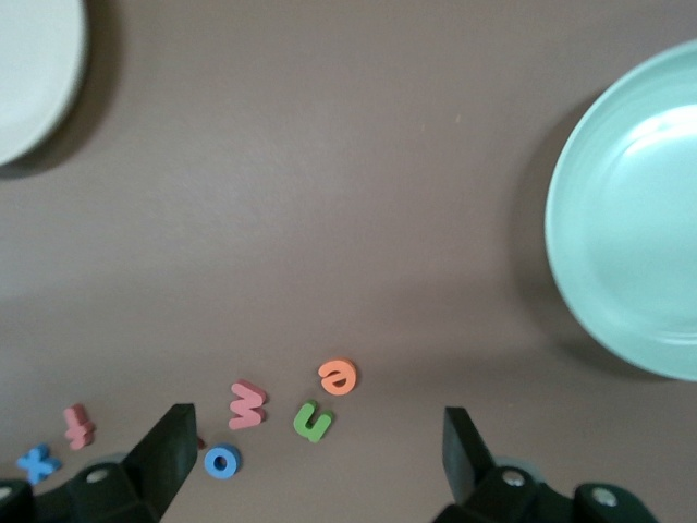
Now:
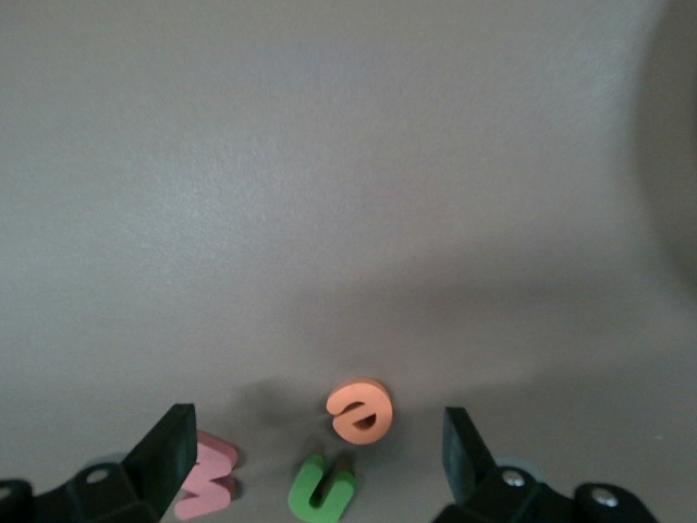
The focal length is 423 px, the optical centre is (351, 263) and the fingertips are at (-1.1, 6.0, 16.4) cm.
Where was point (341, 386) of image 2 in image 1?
[327, 361]
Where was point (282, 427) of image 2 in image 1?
[291, 381]
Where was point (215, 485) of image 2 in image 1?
[252, 411]
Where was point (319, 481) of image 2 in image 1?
[312, 413]
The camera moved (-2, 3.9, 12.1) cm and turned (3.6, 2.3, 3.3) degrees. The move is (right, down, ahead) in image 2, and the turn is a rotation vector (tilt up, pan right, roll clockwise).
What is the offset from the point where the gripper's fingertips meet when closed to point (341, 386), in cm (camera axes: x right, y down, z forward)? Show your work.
In image 1: (327, 361)
Lens distortion: small
Without the rotation = (327, 361) rotated by (-3.6, -2.3, -3.3) degrees = (316, 392)
Parallax in x = 316 - 341 = -25 px
Pixels from centre = 316 - 351 = -35 px
Depth = (focal length · move right - pixels from centre · move ahead) / parallax = (423 · (-2) - (-35) · 12.1) / (-25) = (-846 - (-423.5)) / (-25) = -422.5 / (-25) = 16.9 cm
Right of the camera = (x - centre x) · depth / focal length = (341 - 351) · 16.9 / 423 = -0.4 cm
Down from the camera = (y - centre y) · depth / focal length = (386 - 263) · 16.9 / 423 = 4.9 cm
Offset = (right, down, depth) - fingertips = (-0.4, 4.9, 16.9) - (-1.1, 6.0, 16.4) = (0.7, -1.1, 0.5) cm
Is that point where the fingertips would close? maybe
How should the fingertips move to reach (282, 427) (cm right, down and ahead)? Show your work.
In image 1: (291, 381)
Lens distortion: small, but the shift is too small to rely on once the turn is undone
Estimated depth ≈ 18.0 cm
Right of the camera = (x - centre x) · depth / focal length = (282 - 351) · 18.0 / 423 = -2.9 cm
Down from the camera = (y - centre y) · depth / focal length = (427 - 263) · 18.0 / 423 = 7.0 cm
Offset = (right, down, depth) - fingertips = (-2.9, 7.0, 18.0) - (-1.1, 6.0, 16.4) = (-1.8, 1.0, 1.6) cm
Is that point where the fingertips would close? no
